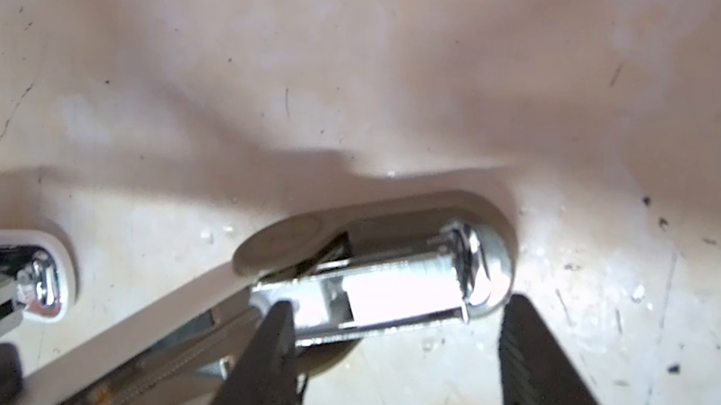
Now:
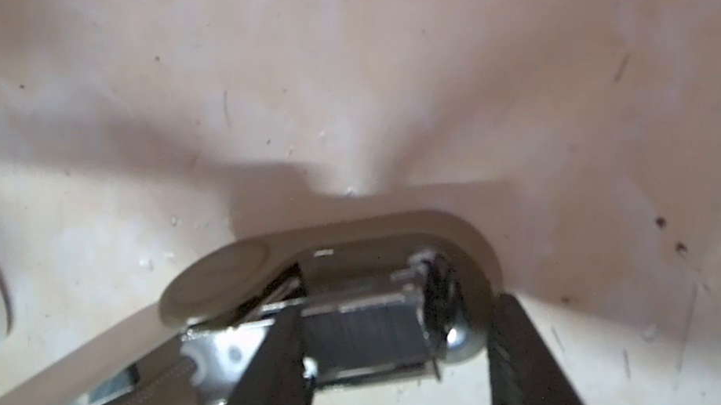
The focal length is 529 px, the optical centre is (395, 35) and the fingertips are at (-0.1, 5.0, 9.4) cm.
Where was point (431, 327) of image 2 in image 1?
[462, 280]
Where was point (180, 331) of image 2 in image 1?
[252, 282]
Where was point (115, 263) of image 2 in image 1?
[179, 237]
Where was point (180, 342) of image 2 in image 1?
[250, 293]
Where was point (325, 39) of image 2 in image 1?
[375, 47]
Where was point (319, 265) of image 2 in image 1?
[365, 232]
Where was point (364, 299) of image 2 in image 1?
[404, 259]
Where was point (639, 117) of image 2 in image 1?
[629, 114]
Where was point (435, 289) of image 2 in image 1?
[463, 252]
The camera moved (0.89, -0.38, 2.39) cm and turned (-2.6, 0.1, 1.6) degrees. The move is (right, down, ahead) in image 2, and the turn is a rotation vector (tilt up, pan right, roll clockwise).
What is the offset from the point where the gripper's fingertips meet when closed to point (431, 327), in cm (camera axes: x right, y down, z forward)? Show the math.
Same point in image 1: (462, 280)
Lens distortion: small
Without the rotation = (462, 280) rotated by (2.6, -0.1, -1.6) degrees = (466, 249)
Disparity in y = 249 - 327 = -78 px
Pixels from centre = 249 - 35 = 214 px
Depth = (focal length × move down - pixels from centre × move ahead) / disparity = (529 × (-0.38) - 214 × 2.39) / (-78) = (-201.02 - 511.46) / (-78) = -712.48 / (-78) = 9.1 cm
Right of the camera ≈ 0.6 cm
Down from the camera ≈ 4.7 cm
Offset = (right, down, depth) - fingertips = (0.6, 4.7, 9.1) - (-0.1, 5.0, 9.4) = (0.7, -0.3, -0.3) cm
Between the fingers? yes
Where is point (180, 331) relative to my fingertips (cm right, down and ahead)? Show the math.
Same point in image 1: (252, 282)
Lens distortion: small
Without the rotation = (252, 282) rotated by (2.6, -0.1, -1.6) degrees = (260, 257)
Disparity in x = 260 - 180 = 80 px
Pixels from centre = 260 - 395 = -135 px
Depth = (focal length × move right - pixels from centre × move ahead) / disparity = (529 × 0.89 - (-135) × 2.39) / 80 = (470.81 - (-322.65)) / 80 = 793.46 / 80 = 9.9 cm
Right of the camera ≈ -4.1 cm
Down from the camera ≈ 5.2 cm
Offset = (right, down, depth) - fingertips = (-4.1, 5.2, 9.9) - (-0.1, 5.0, 9.4) = (-4.0, 0.2, 0.5) cm
Between the fingers? maybe
